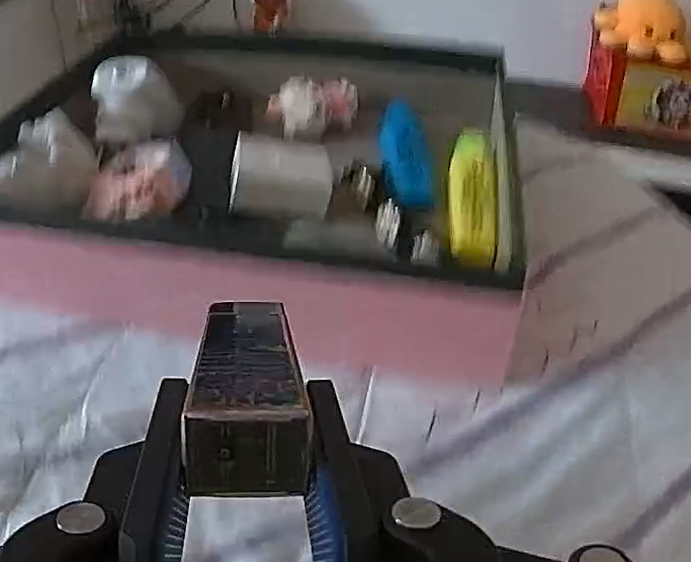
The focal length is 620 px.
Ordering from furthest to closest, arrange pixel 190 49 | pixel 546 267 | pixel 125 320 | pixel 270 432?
pixel 190 49, pixel 546 267, pixel 125 320, pixel 270 432

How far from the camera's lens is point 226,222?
0.981ft

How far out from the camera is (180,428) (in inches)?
3.90

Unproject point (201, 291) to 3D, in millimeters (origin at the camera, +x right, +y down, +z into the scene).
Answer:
(-54, 4, 233)

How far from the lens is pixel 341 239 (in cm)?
29.8

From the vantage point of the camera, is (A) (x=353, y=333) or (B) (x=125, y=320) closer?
(A) (x=353, y=333)

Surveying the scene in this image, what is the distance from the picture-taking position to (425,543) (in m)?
0.075

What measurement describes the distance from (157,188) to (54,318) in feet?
0.260

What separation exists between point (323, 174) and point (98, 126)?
147mm

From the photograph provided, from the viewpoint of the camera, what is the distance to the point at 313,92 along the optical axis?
1.224ft

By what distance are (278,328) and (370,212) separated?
0.626 feet

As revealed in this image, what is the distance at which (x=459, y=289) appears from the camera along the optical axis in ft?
0.686

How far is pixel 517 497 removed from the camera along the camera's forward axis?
0.642 feet

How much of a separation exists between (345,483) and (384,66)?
345mm

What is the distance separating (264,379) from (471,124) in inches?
12.79

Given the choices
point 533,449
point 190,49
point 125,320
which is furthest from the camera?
point 190,49

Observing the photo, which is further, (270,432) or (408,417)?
(408,417)

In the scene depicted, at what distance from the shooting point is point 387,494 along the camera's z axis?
0.088m

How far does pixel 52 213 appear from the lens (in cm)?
23.1

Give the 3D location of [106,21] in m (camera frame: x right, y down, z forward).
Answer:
(-0.452, -0.504, 1.073)

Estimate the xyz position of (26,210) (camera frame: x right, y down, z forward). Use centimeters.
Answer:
(-13.1, -2.9, 23.3)

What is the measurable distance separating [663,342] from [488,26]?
1.108 meters
